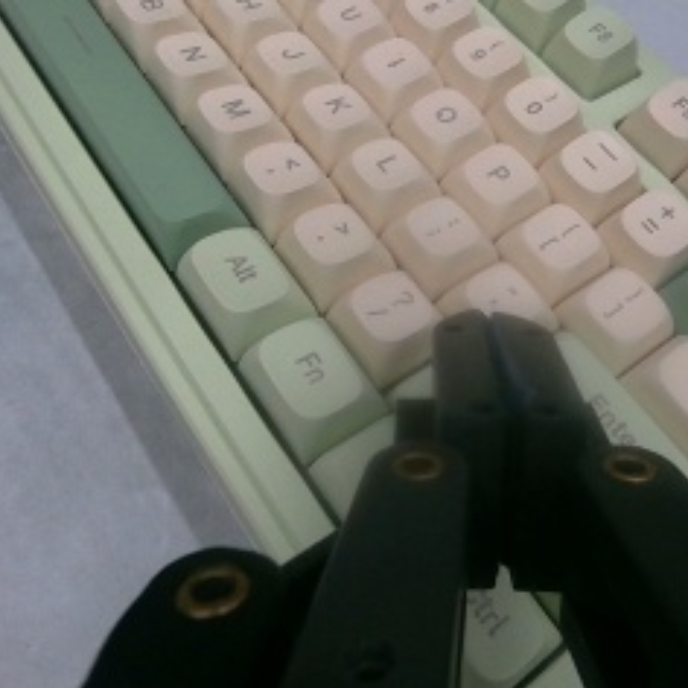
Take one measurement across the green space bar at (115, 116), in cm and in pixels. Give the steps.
Actual size ≈ 1.7 cm
Edge pixels: (81, 139), (152, 92)
Size in pixels = sqrt((152 - 81)^2 + (139 - 92)^2) = 85 px
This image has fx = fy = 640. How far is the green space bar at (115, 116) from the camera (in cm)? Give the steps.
Depth = focal length * actual size / size in pixels = 640 * 1.7 / 85 = 12.8 cm
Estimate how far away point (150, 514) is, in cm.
11.9
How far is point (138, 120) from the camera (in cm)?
12.7
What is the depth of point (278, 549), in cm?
9.4
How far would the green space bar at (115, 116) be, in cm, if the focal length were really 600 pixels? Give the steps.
Depth = focal length * actual size / size in pixels = 600 * 1.7 / 85 = 12.0 cm
